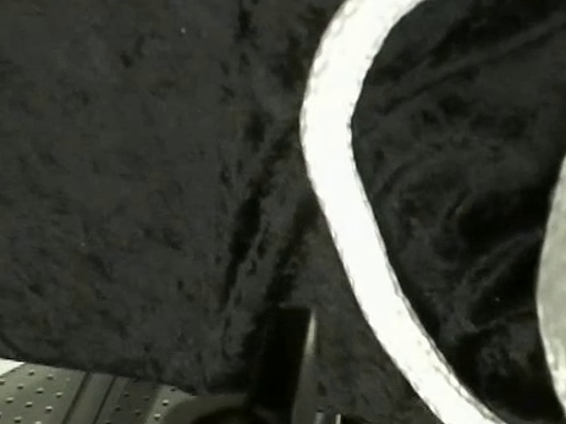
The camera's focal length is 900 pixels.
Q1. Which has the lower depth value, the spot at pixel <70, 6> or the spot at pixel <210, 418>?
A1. the spot at pixel <210, 418>

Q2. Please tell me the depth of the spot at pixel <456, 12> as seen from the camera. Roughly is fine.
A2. 9 inches

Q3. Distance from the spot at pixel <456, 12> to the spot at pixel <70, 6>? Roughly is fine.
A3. 4 inches

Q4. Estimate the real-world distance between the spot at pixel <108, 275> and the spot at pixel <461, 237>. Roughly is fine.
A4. 5 inches

